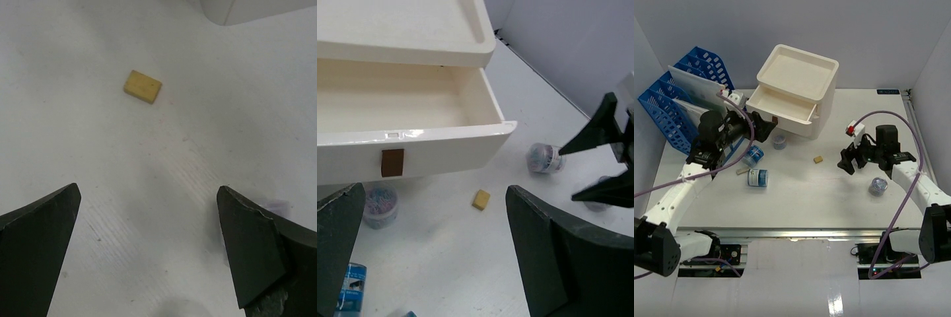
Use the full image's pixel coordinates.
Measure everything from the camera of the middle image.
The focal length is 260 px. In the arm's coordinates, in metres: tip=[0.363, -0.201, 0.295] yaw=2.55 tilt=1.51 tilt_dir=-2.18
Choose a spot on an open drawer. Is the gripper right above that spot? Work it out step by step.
Open drawer: at (370, 99)
Where the gripper would land: (392, 282)
Offset right in the image ≈ -0.064 m
Offset up in the image ≈ 0.182 m
Image right, in the arm's axes = (cos(yaw), sin(yaw)) = (cos(2.55), sin(2.55)) = (-0.830, 0.558)
Image up, in the arm's axes = (-sin(yaw), cos(yaw)) = (-0.558, -0.830)
Move = offset right · image right + offset up · image up = -0.064 · (-0.830, 0.558) + 0.182 · (-0.558, -0.830) = (-0.048, -0.187) m
Target = tip + move = (0.363, -0.201) + (-0.048, -0.187) = (0.315, -0.388) m
Length of the move = √((-0.048)² + (-0.187)²) = 0.193 m
Lined up (within 0.02 m)? 0.193 ≥ 0.02, so no
